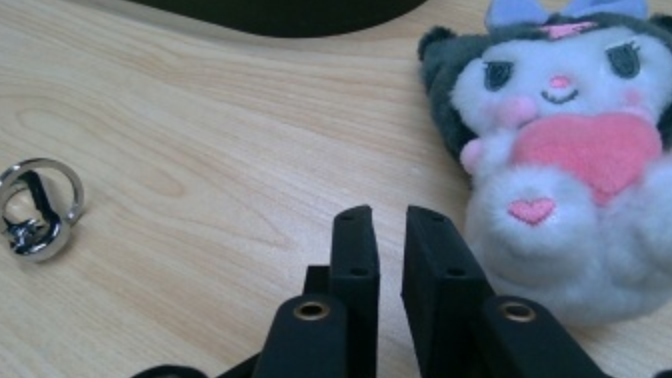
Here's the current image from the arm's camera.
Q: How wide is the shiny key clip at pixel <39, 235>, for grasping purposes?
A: 3.3cm
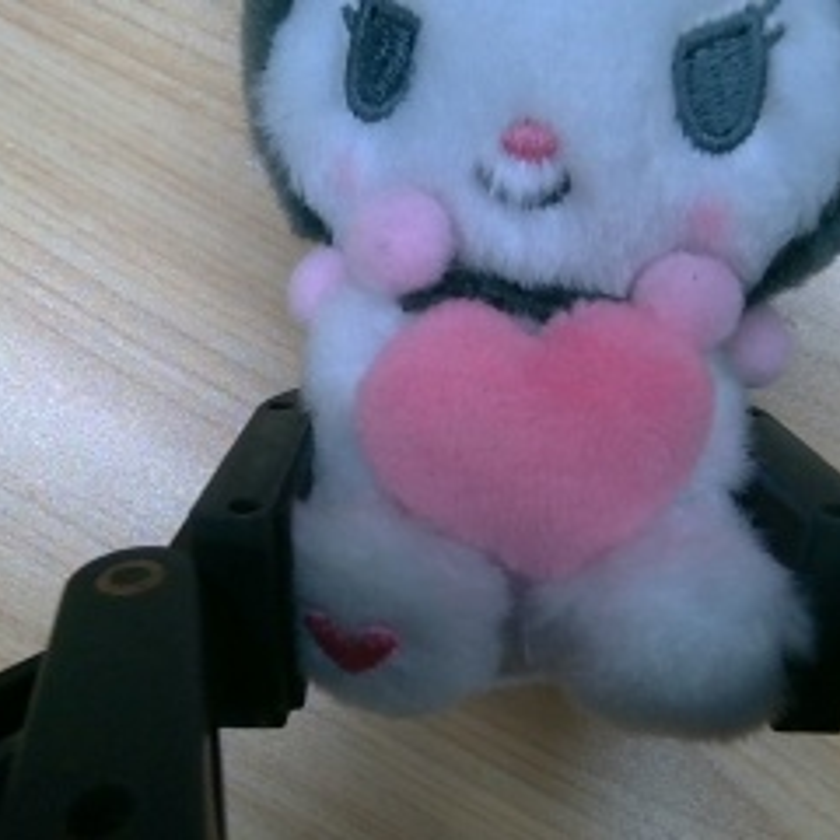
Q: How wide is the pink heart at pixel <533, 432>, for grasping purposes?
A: 2.7cm
